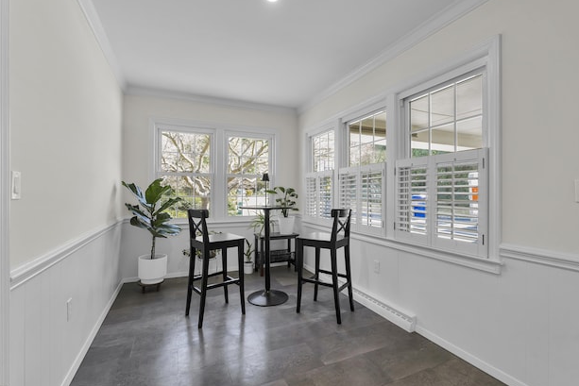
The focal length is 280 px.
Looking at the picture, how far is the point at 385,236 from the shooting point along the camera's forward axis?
271 cm

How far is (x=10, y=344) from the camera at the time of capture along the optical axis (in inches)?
44.9

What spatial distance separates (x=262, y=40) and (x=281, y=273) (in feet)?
9.66

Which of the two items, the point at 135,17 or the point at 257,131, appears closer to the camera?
the point at 135,17

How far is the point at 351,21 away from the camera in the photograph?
2238mm

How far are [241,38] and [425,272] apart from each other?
2.56m

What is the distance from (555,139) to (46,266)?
278 cm

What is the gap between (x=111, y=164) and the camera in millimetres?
3026

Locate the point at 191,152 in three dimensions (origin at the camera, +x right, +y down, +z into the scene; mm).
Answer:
(-1425, -591, 4062)

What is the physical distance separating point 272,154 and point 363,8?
265 centimetres

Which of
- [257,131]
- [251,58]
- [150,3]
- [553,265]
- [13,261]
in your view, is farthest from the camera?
[257,131]

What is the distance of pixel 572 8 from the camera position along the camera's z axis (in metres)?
1.46

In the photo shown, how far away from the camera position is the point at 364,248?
302 cm

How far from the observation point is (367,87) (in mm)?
2995

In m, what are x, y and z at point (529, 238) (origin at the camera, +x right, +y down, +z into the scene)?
(1.41, 0.27, 1.64)

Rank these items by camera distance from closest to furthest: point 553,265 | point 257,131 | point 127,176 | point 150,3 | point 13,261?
point 13,261 < point 553,265 < point 150,3 < point 127,176 < point 257,131

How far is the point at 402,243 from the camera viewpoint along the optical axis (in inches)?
98.4

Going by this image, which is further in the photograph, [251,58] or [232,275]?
[232,275]

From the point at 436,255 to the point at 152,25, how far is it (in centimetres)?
296

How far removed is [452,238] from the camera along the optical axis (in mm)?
2078

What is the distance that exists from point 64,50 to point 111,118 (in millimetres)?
1418

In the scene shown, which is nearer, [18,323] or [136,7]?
[18,323]

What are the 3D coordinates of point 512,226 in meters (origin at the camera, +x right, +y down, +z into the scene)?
(1.38, 0.20, 1.72)
